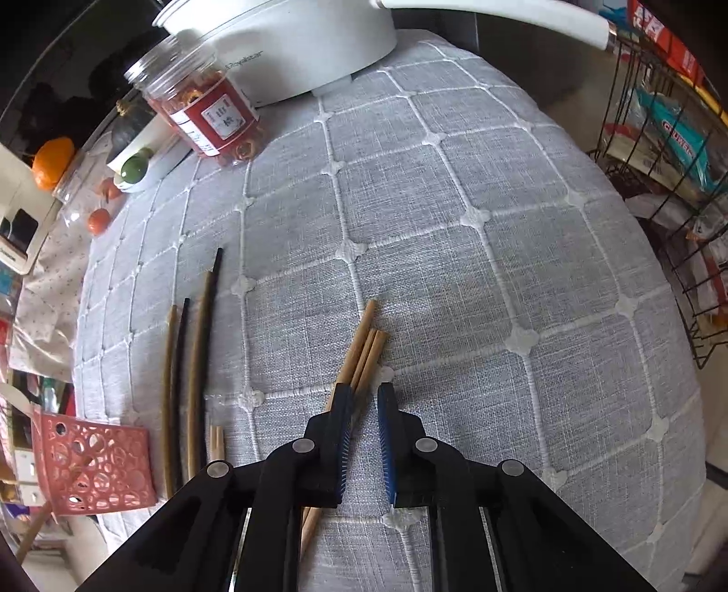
Please estimate how far the surface at (269,158) lies from the surface at (408,316). In cm, please. Tell me briefly.
Answer: Measured in 3D, the distance from the surface at (269,158) to the surface at (408,316) is 17.2 cm.
Please estimate how far the surface at (187,392) lies from the surface at (256,383). In cm, please. Tell me briefly.
Answer: Measured in 3D, the distance from the surface at (187,392) to the surface at (256,383) is 6.1 cm.
Please estimate how far the surface at (420,447) lies from the surface at (507,483). In cm, please. Tell me briefly.
Answer: Measured in 3D, the distance from the surface at (420,447) to the surface at (507,483) is 2.9 cm.
From the camera, how far is the surface at (420,447) in cm? Tell me briefly.
Answer: From where the picture was taken, the surface at (420,447) is about 7.7 cm away.
